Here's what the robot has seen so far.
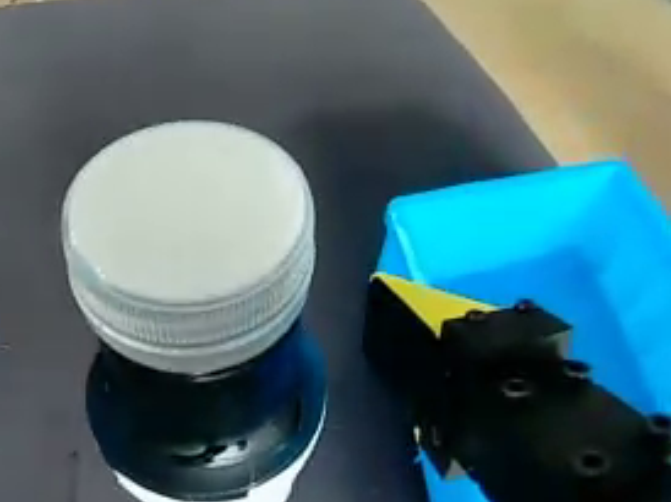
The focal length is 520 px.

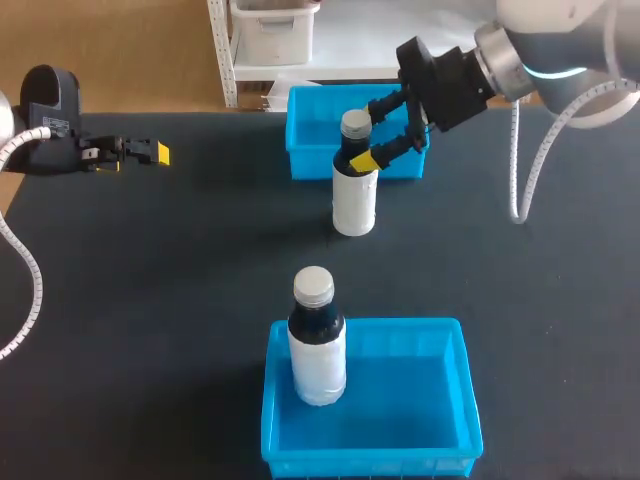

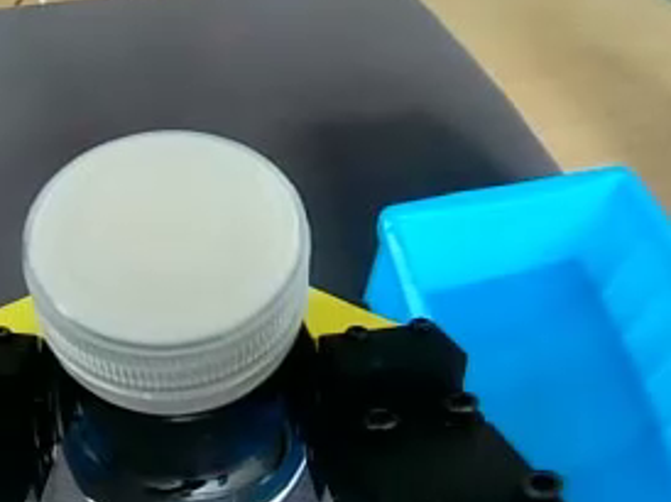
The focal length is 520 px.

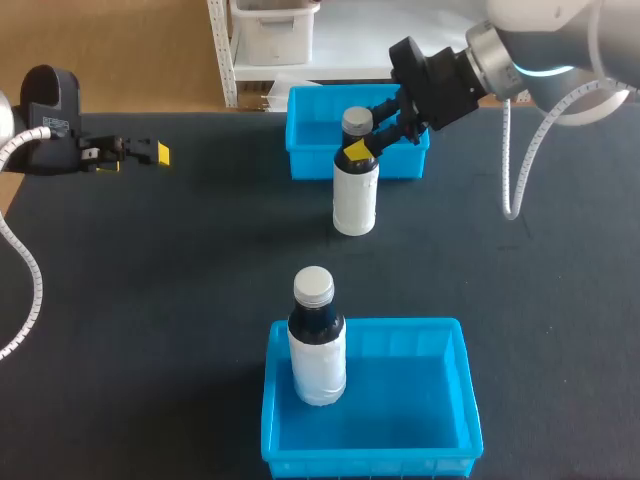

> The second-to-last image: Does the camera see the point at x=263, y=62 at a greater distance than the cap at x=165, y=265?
Yes
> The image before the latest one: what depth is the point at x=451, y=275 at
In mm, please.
~294 mm
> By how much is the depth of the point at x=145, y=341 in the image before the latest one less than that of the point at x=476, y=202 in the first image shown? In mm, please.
212 mm
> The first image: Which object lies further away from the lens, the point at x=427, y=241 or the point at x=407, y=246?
The point at x=427, y=241
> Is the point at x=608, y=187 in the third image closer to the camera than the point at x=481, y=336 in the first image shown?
No
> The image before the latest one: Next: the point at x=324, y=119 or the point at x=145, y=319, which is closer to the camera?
The point at x=145, y=319
